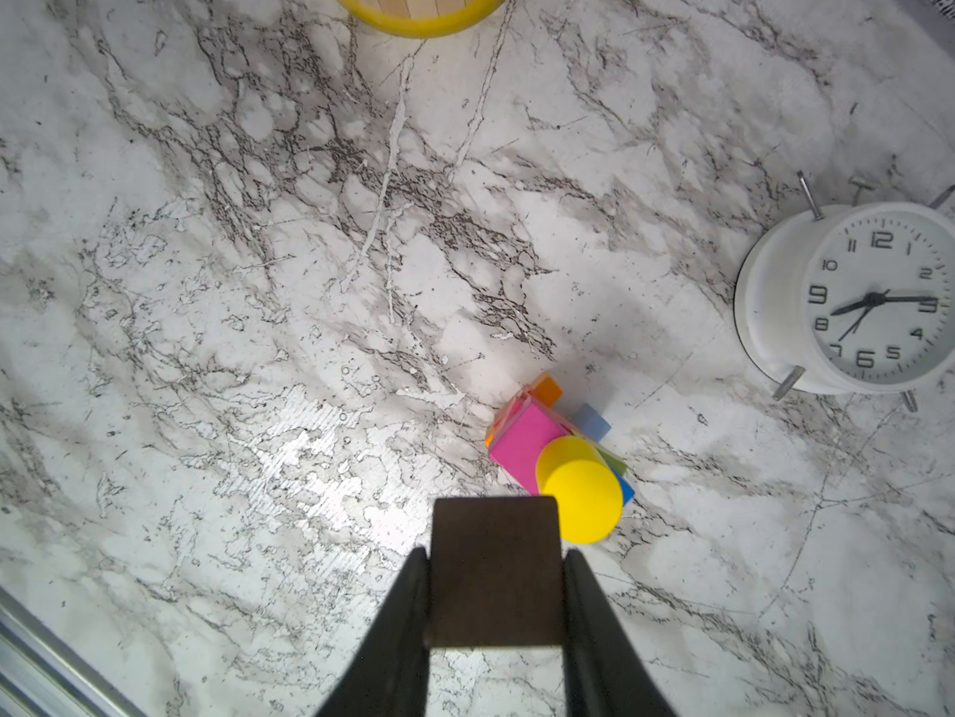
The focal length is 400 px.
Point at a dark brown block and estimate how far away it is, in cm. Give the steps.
Location: (494, 563)
Opposite edges: (430, 573), (562, 570)
Span in pixels = sqrt((562 - 430)^2 + (573 - 570)^2) = 132 px
True span ≈ 2.9 cm
Distance = focal length * true span / span in pixels = 400 * 2.9 / 132 = 8.8 cm
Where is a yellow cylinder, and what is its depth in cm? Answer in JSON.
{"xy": [573, 474], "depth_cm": 14.7}
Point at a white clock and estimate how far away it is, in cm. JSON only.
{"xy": [860, 282], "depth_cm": 23.2}
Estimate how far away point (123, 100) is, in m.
0.278
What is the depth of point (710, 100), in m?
0.272
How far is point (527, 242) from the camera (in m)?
0.277
